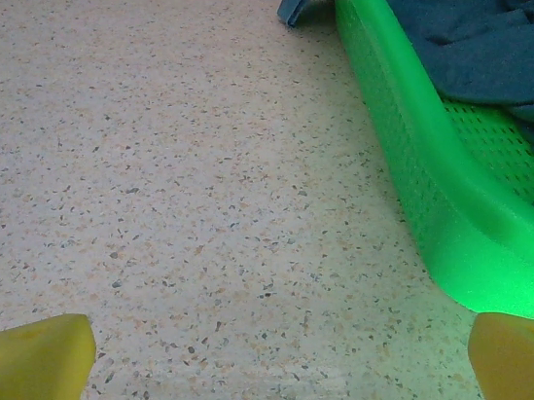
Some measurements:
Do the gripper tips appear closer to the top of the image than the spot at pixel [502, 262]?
No.
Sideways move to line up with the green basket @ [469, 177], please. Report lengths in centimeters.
From here, 5.7 cm right.
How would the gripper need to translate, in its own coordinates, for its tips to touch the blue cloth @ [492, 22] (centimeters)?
The blue cloth @ [492, 22] is 18.3 cm right, 5.9 cm up and 28.4 cm forward.
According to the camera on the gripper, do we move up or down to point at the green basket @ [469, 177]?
Nudge it up.
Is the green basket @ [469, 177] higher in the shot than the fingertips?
Yes.
